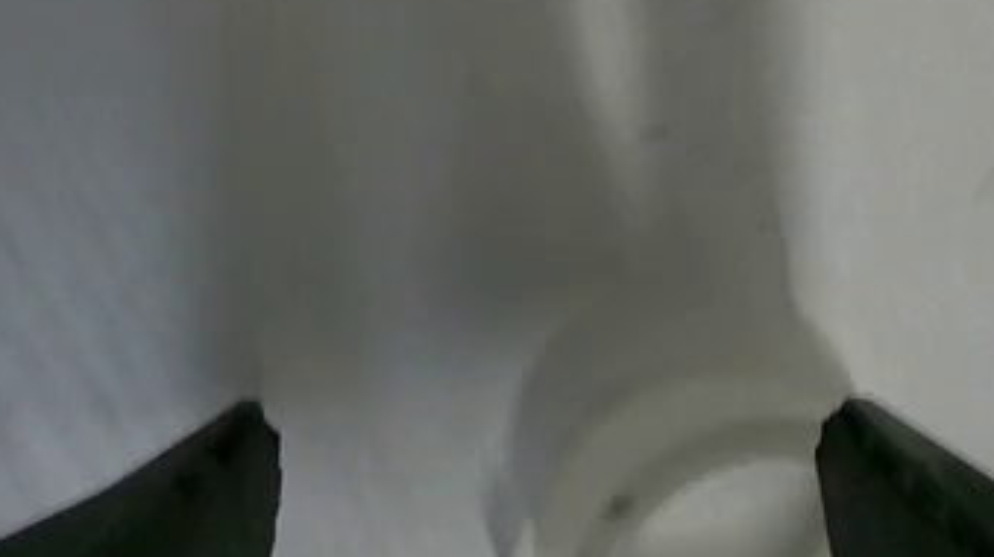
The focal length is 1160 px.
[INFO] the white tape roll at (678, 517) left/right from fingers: 0.020 m to the right
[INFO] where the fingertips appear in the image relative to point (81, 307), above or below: below
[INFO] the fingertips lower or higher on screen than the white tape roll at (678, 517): higher
